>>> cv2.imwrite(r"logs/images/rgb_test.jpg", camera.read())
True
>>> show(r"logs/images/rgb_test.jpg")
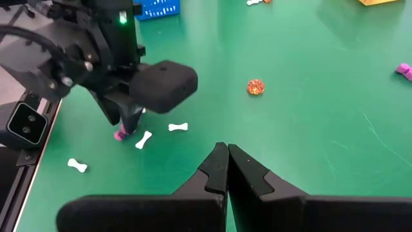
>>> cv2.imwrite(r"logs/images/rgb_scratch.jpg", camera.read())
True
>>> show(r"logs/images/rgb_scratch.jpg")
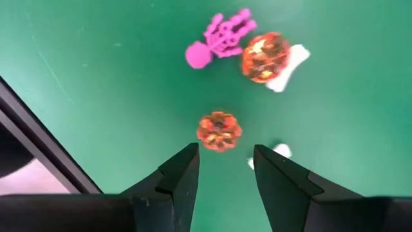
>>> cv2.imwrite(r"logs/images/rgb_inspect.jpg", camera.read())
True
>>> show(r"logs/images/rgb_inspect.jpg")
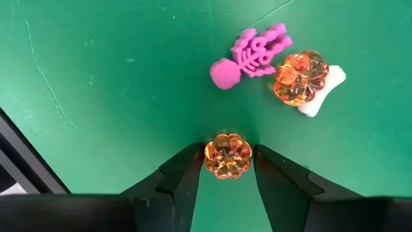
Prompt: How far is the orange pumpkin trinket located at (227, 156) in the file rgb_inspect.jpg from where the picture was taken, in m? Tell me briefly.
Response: Roughly 0.093 m.

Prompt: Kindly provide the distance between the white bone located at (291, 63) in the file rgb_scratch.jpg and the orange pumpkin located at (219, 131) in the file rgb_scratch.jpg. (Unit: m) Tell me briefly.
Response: That's roughly 0.047 m.

